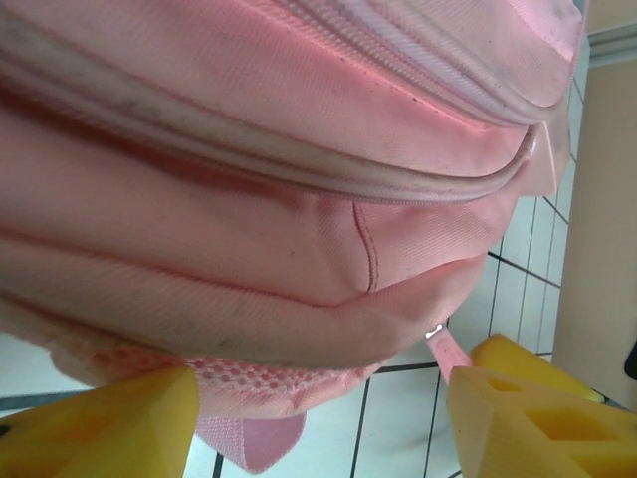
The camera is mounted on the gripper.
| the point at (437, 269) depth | 12.7 cm. |
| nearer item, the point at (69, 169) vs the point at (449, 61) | The point at (69, 169). |
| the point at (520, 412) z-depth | 6.9 cm. |
